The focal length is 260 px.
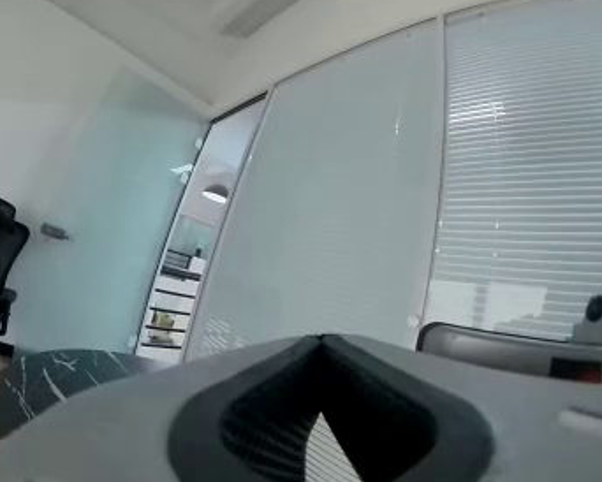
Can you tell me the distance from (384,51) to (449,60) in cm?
35.9

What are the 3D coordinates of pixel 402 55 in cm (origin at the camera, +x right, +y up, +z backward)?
(43.4, 80.4, -94.1)

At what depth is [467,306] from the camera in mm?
602

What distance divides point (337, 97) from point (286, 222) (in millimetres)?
649

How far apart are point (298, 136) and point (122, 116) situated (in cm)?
153.9

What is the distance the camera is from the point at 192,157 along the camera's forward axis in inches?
88.12

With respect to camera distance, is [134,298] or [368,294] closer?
[368,294]

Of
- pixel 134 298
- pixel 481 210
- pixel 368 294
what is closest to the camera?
pixel 481 210

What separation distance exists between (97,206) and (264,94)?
1495 millimetres

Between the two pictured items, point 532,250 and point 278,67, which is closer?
point 532,250

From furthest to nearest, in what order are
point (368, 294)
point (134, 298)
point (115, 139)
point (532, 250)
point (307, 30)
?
1. point (134, 298)
2. point (115, 139)
3. point (307, 30)
4. point (368, 294)
5. point (532, 250)

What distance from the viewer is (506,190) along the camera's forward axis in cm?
58.9

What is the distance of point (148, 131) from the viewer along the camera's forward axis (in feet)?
6.312

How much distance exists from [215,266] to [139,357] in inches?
22.84

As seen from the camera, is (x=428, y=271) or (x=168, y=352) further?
(x=168, y=352)

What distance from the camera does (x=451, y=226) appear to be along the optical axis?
676mm

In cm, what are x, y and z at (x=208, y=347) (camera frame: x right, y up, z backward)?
(-45.2, -52.5, -125.6)

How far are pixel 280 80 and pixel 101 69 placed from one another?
1440mm

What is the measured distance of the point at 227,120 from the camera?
213.4 centimetres

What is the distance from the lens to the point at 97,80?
1.554 metres

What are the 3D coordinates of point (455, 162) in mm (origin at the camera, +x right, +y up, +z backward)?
(465, 231, -704)

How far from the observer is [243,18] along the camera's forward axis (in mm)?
2160

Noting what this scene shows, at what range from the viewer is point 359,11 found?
1225 millimetres
